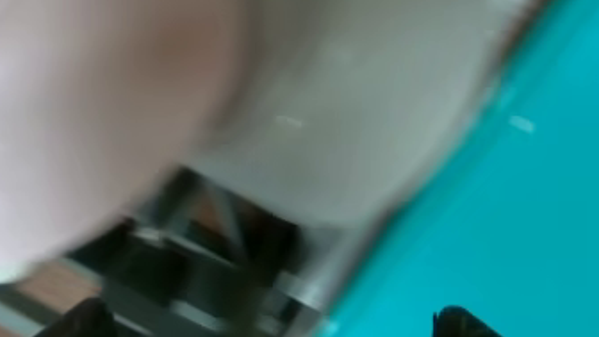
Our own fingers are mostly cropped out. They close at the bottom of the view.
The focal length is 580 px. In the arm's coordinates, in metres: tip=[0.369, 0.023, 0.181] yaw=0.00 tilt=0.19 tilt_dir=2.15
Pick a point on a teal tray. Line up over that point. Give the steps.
Teal tray: at (596, 227)
Spot straight below the gripper: (296, 184)
Error right in the image ≈ 0.135 m
Error up in the image ≈ -0.065 m
Image right, in the arm's axes = (cos(yaw), sin(yaw)) = (cos(0.00), sin(0.00)) = (1.000, 0.000)
Image up, in the arm's axes = (-sin(yaw), cos(yaw)) = (0.000, 1.000)
Move = error right * image right + error up * image up = 0.135 * (1.000, 0.000) + (-0.065) * (0.000, 1.000) = (0.135, -0.065) m
Target = tip + move = (0.369, 0.023) + (0.135, -0.065) = (0.504, -0.042) m
Distance to move = sqrt(0.135^2 + (-0.065)^2) = 0.150 m
Already lined up (within 0.02 m)? 0.150 >= 0.02, so no
